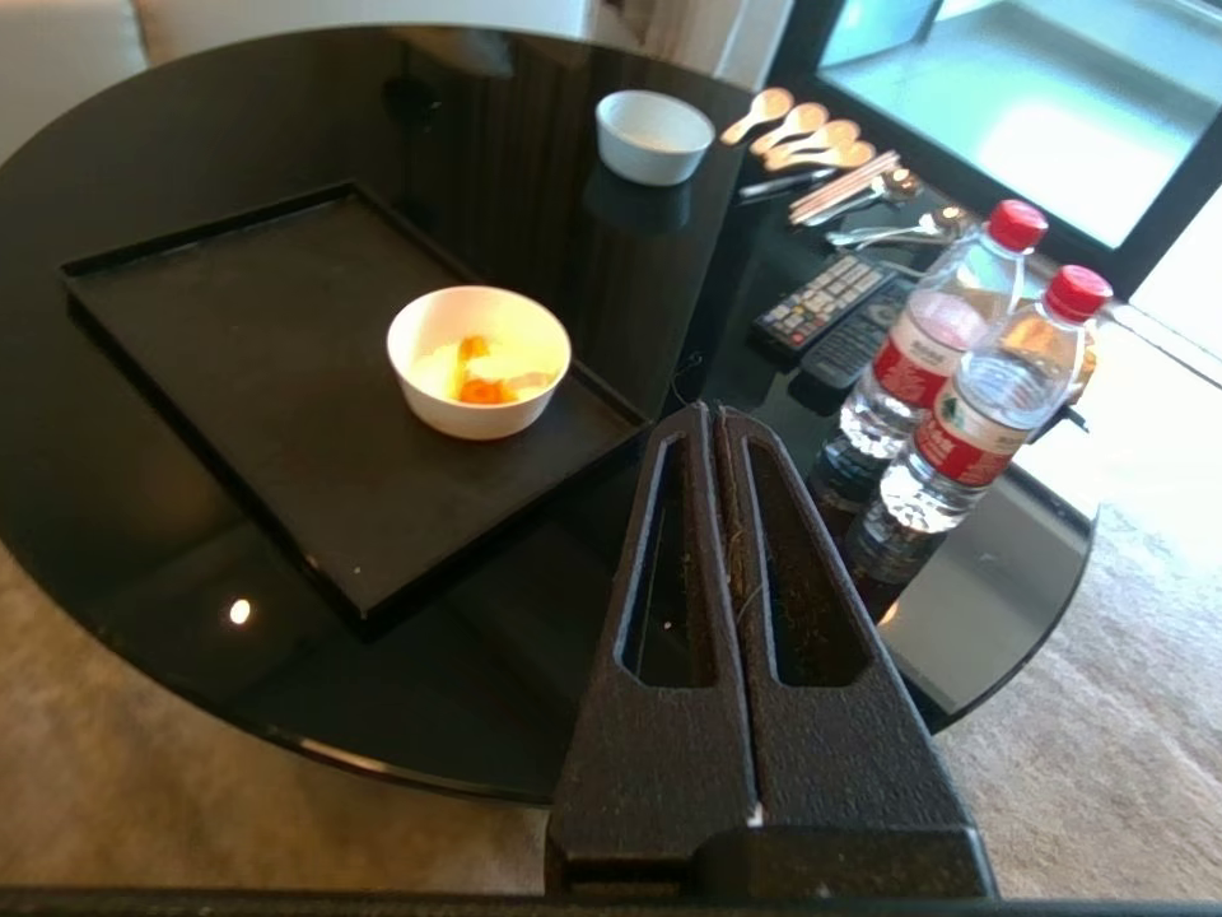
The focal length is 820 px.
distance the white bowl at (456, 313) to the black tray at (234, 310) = 16 centimetres
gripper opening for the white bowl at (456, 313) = 12 centimetres
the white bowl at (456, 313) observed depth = 60 centimetres
